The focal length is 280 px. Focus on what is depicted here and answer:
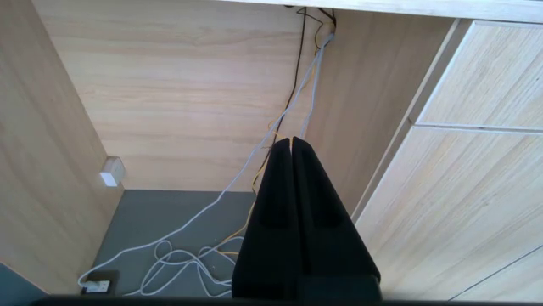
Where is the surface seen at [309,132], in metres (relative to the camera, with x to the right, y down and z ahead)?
(0.138, -0.095, 0.882)

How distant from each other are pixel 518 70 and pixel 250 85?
622 mm

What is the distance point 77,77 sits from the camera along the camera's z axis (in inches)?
32.29

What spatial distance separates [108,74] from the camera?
0.812 m

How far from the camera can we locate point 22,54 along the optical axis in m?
0.667

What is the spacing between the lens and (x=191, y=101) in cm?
87.3

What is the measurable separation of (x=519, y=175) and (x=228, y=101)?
0.702 m

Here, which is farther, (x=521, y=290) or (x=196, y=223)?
(x=196, y=223)

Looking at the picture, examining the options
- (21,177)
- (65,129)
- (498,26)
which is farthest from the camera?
(65,129)

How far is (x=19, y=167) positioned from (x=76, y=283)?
17.80 inches

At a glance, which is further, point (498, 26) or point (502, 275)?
point (502, 275)

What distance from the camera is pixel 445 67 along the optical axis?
305 millimetres

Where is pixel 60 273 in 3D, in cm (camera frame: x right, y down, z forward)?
(-60.3, 32.5, 84.7)

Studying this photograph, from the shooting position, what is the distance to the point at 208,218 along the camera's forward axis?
110.4 cm

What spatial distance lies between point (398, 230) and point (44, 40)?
3.076ft

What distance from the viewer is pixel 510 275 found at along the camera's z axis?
0.585 metres

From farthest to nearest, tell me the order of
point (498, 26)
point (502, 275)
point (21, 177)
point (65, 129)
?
point (65, 129), point (21, 177), point (502, 275), point (498, 26)

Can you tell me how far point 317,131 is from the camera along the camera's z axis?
2.572 ft

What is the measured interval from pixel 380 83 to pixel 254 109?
50.9cm

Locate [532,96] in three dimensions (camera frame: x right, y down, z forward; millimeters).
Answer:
(332, -83, 343)

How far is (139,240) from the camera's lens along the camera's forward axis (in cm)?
104.9

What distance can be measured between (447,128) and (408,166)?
2.73 inches

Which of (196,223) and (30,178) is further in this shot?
(196,223)
